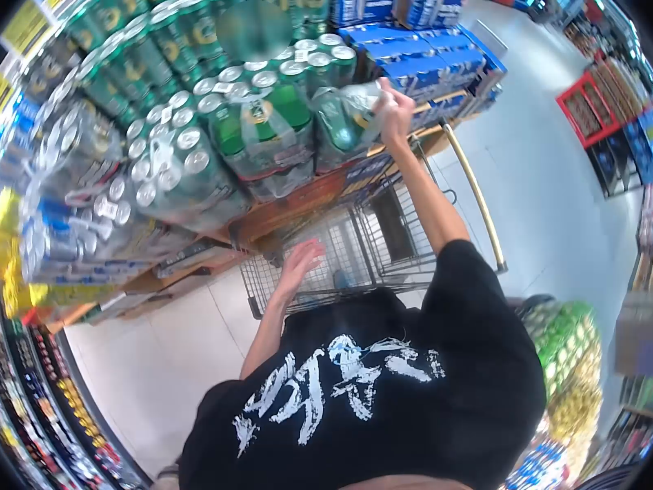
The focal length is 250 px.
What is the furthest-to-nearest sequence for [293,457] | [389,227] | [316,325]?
[389,227]
[316,325]
[293,457]

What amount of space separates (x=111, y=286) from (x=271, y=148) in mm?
765

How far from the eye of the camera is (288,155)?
518 mm

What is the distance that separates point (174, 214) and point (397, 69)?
0.617 m

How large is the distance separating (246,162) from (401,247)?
65.0 centimetres

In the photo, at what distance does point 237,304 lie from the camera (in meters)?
1.407

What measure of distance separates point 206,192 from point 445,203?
475 mm

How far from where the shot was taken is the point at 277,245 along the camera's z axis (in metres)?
1.210

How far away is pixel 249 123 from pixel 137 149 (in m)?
0.287

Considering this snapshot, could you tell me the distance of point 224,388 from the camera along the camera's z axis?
333 millimetres

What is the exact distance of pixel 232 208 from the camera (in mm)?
642

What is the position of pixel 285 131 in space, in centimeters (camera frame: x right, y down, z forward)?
(-7.5, -21.1, 42.8)

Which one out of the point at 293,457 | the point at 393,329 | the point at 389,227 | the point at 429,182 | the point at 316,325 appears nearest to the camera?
the point at 293,457

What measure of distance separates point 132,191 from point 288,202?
58.6 cm

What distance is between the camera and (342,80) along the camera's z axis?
52.5 centimetres

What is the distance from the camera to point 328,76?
500mm

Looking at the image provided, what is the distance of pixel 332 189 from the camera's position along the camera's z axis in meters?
0.969

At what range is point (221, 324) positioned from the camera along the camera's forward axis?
134.4 centimetres

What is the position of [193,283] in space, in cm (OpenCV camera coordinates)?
(-79.5, 22.8, 133.3)

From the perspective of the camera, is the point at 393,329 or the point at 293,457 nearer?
the point at 293,457

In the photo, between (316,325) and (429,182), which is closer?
(429,182)

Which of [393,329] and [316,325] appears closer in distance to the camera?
[393,329]

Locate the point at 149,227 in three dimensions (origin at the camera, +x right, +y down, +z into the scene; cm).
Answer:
(-41.7, -4.0, 48.4)
